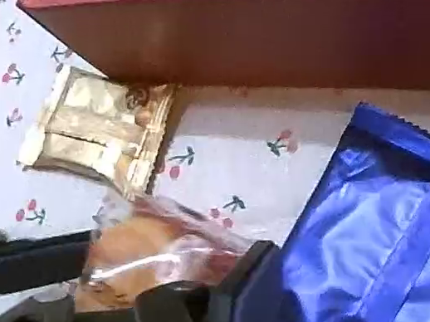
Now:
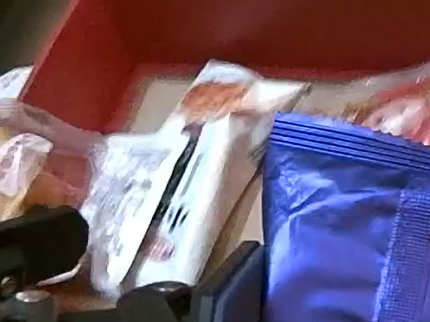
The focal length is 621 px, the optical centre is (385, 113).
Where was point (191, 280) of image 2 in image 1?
out of view
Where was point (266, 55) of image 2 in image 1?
out of view
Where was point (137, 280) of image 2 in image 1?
out of view
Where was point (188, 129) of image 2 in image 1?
out of view
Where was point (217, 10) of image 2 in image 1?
out of view
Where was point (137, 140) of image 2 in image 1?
out of view
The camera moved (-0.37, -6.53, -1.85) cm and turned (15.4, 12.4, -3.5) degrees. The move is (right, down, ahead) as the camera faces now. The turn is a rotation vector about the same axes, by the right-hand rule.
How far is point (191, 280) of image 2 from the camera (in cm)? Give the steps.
Same point in image 1: out of view, so can't triangulate
Depth by eye ≈ 24.9 cm
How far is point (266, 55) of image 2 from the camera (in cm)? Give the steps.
Same point in image 1: out of view, so can't triangulate
Depth by eye ≈ 33.5 cm
